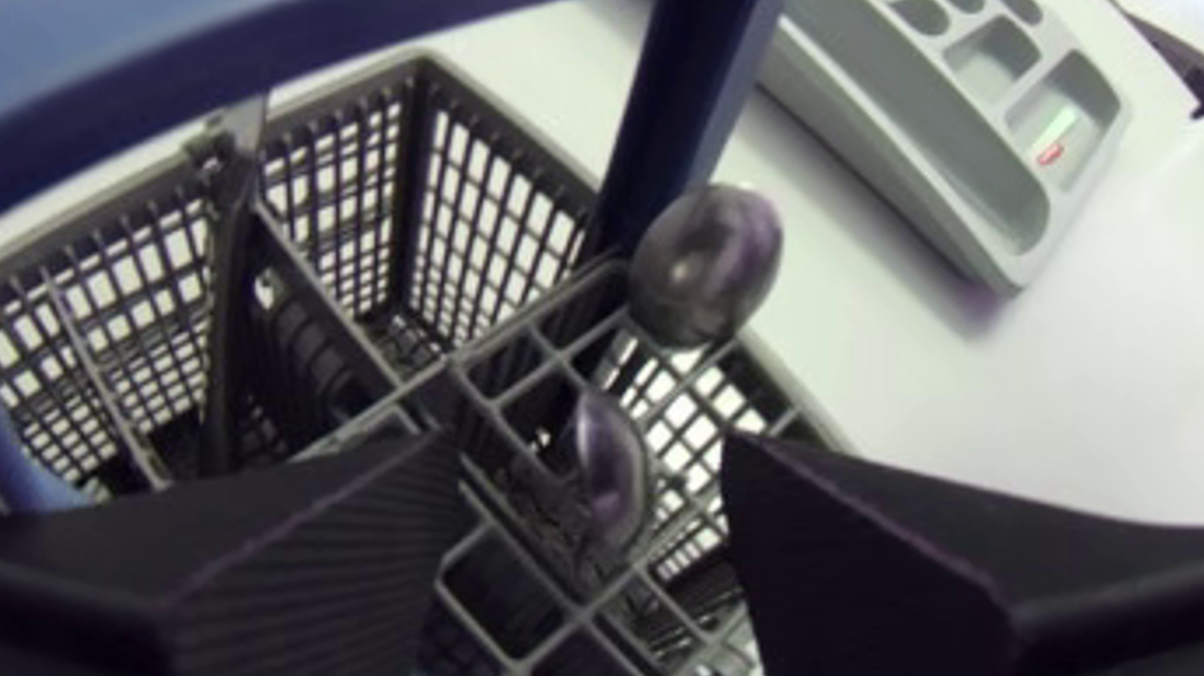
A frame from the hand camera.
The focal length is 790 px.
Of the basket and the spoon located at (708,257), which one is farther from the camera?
I'd go with the basket.
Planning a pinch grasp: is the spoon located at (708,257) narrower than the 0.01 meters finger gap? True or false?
false
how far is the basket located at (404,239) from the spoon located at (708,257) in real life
Close to 0.12 meters.
